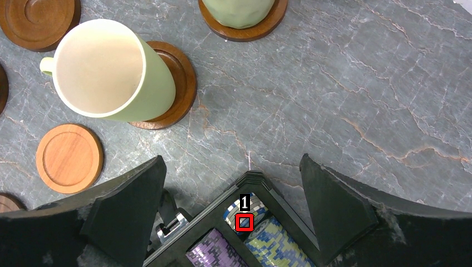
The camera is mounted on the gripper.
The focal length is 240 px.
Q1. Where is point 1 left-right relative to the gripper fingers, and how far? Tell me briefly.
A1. Measured left/right from the fingertips, point 1 sits 0.011 m right.

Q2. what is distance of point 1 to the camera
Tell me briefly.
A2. In this image, the depth of point 1 is roughly 0.224 m.

